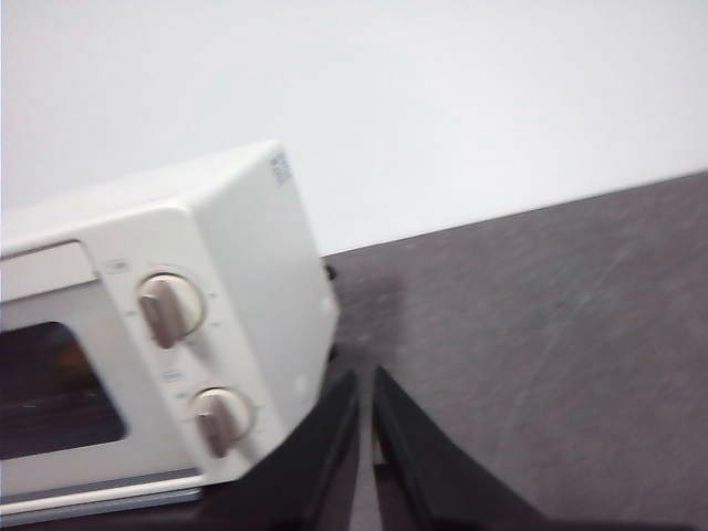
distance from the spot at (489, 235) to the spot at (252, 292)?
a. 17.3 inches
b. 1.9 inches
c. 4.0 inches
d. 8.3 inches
a.
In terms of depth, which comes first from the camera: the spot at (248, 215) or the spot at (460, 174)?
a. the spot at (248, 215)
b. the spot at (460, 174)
a.
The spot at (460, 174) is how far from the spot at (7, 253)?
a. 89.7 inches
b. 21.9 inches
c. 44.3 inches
b.
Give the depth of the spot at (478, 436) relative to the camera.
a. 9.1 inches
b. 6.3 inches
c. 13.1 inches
c.
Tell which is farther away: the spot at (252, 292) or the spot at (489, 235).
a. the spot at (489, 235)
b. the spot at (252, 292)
a.
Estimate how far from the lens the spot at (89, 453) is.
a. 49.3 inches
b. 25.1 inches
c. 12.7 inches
c.
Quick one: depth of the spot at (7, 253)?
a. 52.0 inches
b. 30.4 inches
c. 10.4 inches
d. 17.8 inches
c.
